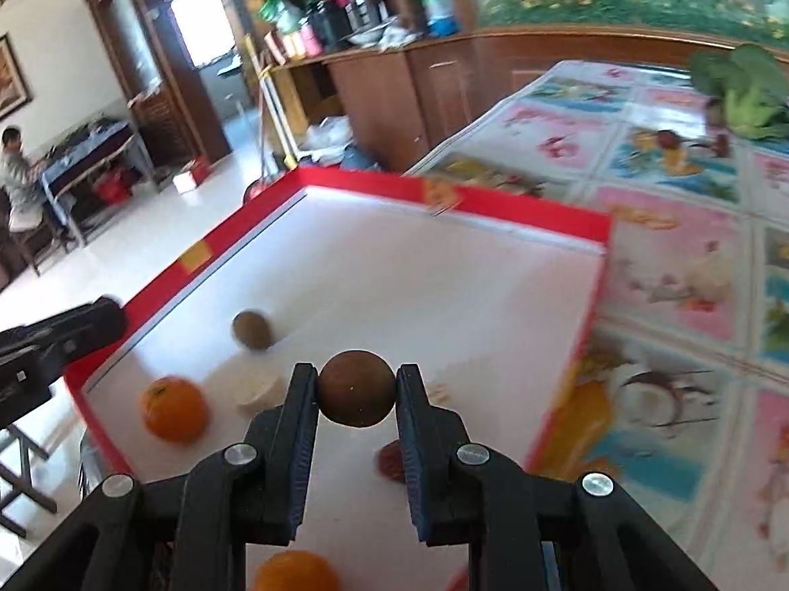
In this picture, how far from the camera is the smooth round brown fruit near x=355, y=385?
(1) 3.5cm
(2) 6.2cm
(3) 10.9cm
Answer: (3)
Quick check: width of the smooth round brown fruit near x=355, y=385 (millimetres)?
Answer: 21mm
